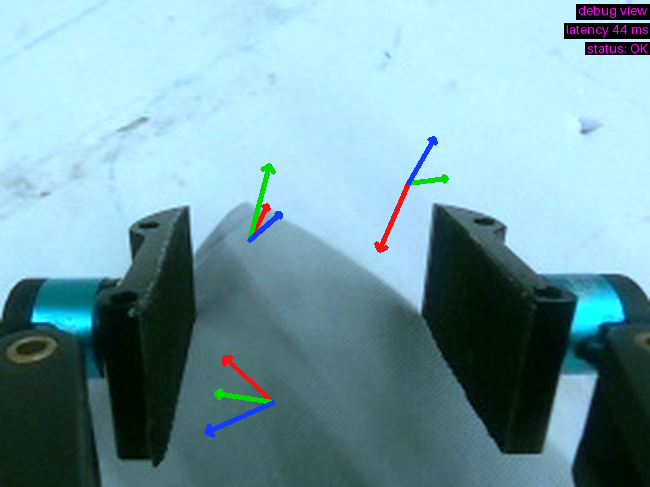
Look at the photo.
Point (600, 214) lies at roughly 5.7 inches from the camera.
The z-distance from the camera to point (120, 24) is 7.2 inches.
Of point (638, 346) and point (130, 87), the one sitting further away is point (130, 87).
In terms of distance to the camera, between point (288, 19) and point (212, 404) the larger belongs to point (288, 19).
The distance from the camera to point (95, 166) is 6.2 inches.
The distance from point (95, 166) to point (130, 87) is 1.2 inches.
